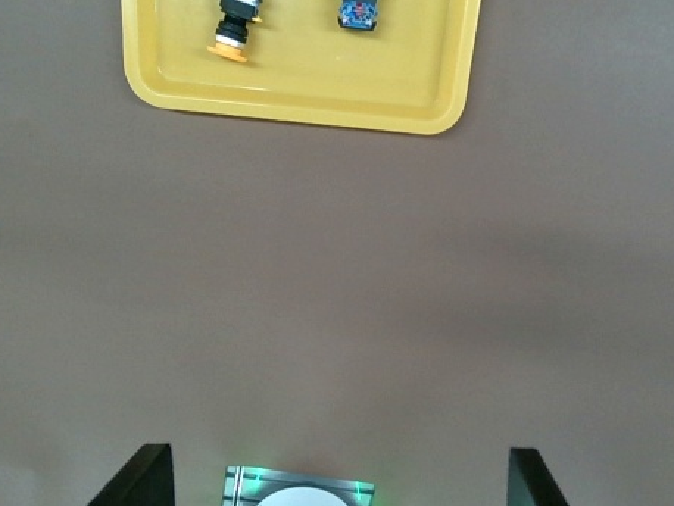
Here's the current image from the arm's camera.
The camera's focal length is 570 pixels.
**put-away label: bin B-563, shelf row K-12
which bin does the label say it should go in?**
bin B-563

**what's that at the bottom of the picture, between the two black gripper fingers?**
it's a shiny greenish, see-through looking item with a white rounded part on it, only partly in view.

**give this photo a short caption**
gripper view over a grey-brown surface

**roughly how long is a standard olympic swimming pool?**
50 metres

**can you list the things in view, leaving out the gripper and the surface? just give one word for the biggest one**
tray

**What distance is the yellow tray seen at (293,81) from the camera at? Measure in mm.**
roughly 591 mm

